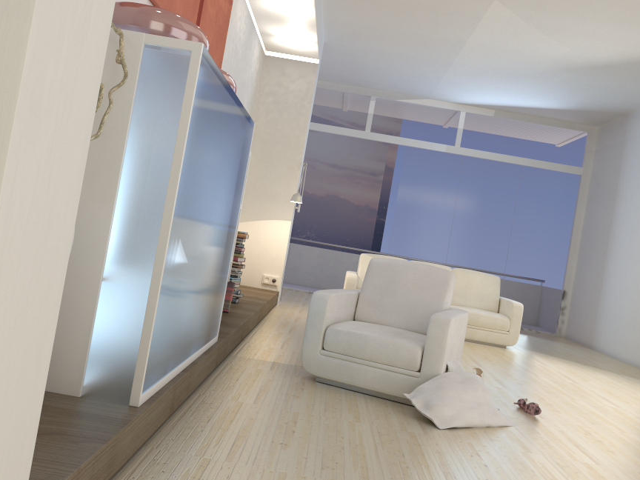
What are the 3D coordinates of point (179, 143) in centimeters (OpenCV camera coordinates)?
(-53, -37, 248)

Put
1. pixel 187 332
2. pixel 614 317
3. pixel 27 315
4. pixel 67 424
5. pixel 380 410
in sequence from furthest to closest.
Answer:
pixel 614 317, pixel 380 410, pixel 187 332, pixel 67 424, pixel 27 315

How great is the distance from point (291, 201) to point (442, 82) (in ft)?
10.6

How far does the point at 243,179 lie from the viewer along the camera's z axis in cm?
407

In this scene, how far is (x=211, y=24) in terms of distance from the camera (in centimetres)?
523

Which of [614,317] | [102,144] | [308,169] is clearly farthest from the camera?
[308,169]

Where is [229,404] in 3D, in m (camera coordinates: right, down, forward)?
(-0.46, 0.83, 3.34)

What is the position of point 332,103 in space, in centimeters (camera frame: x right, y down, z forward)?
(23, -257, 1231)

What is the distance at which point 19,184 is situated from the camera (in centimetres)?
121

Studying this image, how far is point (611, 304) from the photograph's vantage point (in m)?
9.40

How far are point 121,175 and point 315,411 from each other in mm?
1694

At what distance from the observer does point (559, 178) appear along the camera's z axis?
36.3ft

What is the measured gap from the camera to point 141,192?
2.49 meters

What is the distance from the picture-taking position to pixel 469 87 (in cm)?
990

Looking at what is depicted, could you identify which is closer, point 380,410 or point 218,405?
point 218,405

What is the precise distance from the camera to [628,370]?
780 cm

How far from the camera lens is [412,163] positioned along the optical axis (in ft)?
36.4

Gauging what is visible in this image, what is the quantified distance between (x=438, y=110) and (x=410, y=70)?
2.00m

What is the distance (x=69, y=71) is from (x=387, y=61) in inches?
330

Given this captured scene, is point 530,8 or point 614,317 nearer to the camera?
point 530,8

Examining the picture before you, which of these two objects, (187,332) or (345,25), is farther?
(345,25)

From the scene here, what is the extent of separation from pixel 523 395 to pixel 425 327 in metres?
1.12

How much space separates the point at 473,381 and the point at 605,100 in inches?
271
